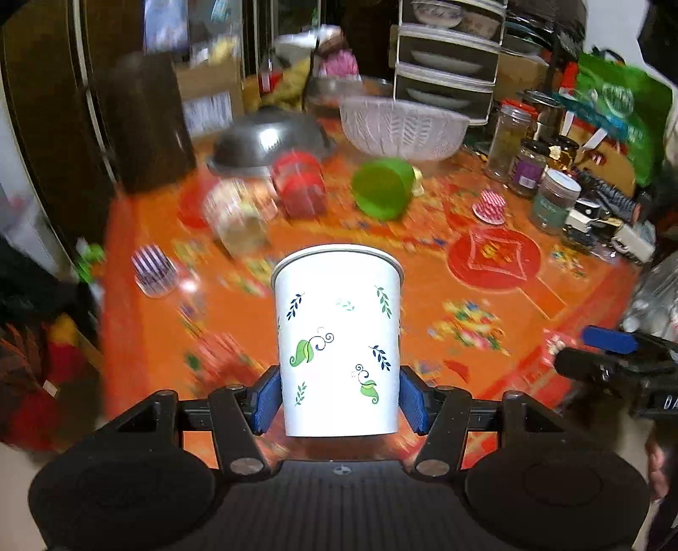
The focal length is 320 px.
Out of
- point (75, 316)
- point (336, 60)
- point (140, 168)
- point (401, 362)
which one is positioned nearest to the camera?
point (401, 362)

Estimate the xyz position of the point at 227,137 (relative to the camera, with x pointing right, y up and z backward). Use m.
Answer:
(-0.199, 0.292, -0.490)

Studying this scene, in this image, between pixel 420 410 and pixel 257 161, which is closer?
pixel 420 410

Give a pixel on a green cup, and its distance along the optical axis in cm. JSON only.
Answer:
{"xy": [383, 186], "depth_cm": 37.7}

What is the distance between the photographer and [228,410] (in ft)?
0.28

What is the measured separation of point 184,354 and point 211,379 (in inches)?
1.60

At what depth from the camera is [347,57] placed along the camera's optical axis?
58.0 cm

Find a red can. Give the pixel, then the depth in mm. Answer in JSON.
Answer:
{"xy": [298, 182], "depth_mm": 363}

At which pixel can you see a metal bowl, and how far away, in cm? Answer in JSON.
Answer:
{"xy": [271, 140], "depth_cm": 47.9}

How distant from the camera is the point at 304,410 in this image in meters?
0.12

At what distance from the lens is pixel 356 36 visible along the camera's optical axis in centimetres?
101.2

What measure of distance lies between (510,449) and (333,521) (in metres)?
0.04

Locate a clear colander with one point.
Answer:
[403,123]

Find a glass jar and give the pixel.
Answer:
(237, 221)

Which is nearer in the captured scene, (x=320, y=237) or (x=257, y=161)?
(x=320, y=237)

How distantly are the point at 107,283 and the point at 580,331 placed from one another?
589 millimetres

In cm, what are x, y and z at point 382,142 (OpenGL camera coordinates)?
(7.1, 25.5, -46.2)

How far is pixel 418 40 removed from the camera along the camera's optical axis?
481 millimetres

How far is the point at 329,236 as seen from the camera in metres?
0.38

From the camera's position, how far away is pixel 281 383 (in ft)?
0.45

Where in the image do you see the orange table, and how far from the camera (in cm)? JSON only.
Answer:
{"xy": [529, 339], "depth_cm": 28.7}

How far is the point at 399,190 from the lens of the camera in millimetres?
370

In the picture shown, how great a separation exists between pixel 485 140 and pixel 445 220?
393 mm
